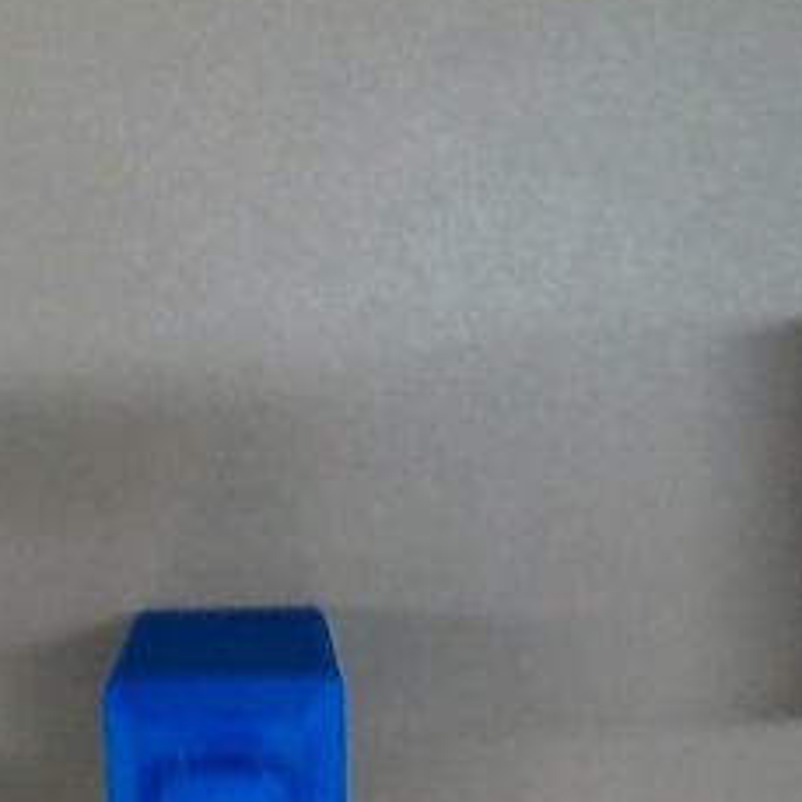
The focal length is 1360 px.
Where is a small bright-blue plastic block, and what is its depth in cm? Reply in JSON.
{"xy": [229, 705], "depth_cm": 24.8}
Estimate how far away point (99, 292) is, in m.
0.30
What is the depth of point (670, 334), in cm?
30.8
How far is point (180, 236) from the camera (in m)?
0.30
